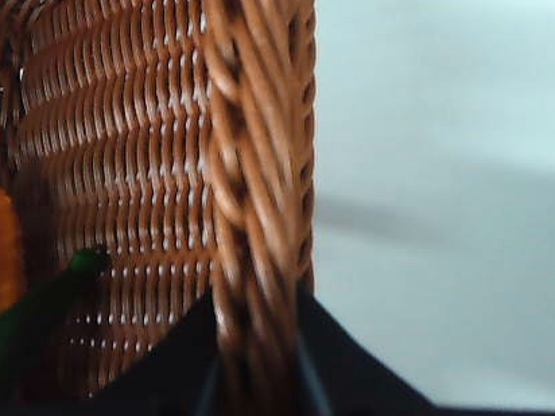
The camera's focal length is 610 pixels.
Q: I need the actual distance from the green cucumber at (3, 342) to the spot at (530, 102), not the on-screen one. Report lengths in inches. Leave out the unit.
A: 7.2
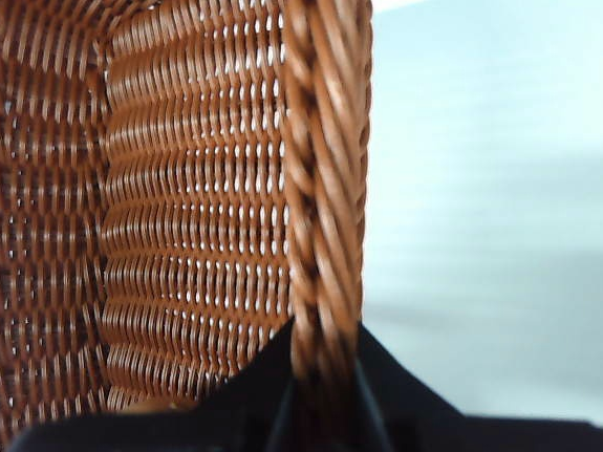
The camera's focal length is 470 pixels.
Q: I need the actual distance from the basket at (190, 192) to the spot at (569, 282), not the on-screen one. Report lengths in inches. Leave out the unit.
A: 7.4
